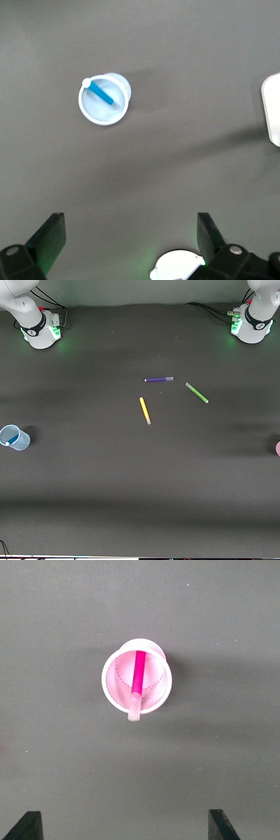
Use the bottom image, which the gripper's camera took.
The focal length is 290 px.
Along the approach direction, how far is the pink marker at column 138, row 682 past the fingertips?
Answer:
About 24.1 centimeters.
